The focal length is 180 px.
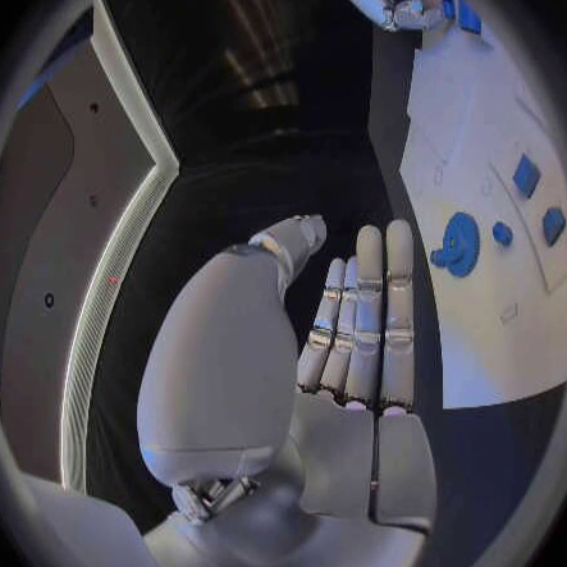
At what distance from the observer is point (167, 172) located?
1.340 meters

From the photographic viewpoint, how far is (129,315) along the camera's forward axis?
0.867 meters

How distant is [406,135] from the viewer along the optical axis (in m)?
0.283

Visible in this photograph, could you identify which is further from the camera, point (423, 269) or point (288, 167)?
point (288, 167)

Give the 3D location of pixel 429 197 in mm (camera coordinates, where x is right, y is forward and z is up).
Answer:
(243, 216, 117)

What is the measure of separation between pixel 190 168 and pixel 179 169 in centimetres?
21.9

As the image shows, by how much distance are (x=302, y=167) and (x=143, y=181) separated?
4.693 ft

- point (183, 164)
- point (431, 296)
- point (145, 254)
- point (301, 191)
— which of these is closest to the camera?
point (431, 296)

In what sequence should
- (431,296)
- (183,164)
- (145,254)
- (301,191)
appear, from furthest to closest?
(183,164), (145,254), (301,191), (431,296)

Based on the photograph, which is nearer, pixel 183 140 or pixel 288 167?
pixel 288 167

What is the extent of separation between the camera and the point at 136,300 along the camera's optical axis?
2.943 feet

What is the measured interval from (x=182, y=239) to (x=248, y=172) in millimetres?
531

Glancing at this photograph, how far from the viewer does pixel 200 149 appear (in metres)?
1.304

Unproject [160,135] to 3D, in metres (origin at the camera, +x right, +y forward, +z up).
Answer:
(-1.249, 1.265, 1.232)

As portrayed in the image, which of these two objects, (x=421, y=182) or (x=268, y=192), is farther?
(x=268, y=192)

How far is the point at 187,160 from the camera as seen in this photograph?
1442 millimetres

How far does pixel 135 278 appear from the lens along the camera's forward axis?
0.991 m

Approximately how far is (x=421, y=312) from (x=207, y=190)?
1.260 m

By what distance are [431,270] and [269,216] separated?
0.679 metres

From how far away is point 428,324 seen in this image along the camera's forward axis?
23.3 cm

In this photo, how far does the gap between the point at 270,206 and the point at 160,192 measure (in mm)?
1237

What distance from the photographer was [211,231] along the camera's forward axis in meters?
0.886

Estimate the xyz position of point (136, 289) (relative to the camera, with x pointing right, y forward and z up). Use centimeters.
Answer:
(-100.9, 93.4, -2.7)
